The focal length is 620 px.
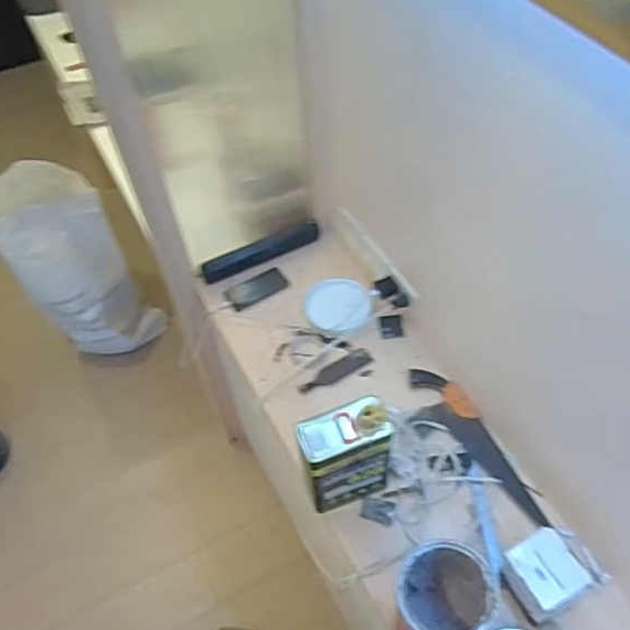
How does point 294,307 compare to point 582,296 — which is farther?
point 294,307

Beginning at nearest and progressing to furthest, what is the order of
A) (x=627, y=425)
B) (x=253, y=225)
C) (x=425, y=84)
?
(x=627, y=425) → (x=425, y=84) → (x=253, y=225)

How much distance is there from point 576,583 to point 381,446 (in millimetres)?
426

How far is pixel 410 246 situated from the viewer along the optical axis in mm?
1446

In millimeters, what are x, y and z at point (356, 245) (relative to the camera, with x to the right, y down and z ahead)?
(111, -180, 1629)

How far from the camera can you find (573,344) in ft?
3.733

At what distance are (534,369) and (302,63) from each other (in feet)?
2.713

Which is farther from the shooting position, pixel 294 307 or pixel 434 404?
pixel 294 307

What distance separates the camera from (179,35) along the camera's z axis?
1.317 meters

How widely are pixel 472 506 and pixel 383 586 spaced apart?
247 millimetres

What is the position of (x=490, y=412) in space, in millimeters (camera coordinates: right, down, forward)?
(398, 220, 1379)

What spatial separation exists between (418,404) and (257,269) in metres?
0.594

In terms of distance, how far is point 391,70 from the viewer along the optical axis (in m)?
1.238

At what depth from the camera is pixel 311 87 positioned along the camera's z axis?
56.12 inches

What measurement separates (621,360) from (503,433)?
0.384 m

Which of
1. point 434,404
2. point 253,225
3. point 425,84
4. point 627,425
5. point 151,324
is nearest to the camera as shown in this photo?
point 627,425

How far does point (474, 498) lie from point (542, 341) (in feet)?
1.165

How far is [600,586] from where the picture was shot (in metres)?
1.142

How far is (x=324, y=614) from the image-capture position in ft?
6.189

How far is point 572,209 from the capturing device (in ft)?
3.397

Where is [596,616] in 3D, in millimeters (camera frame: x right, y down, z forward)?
(526, 563, 1108)

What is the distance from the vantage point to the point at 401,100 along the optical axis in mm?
1266
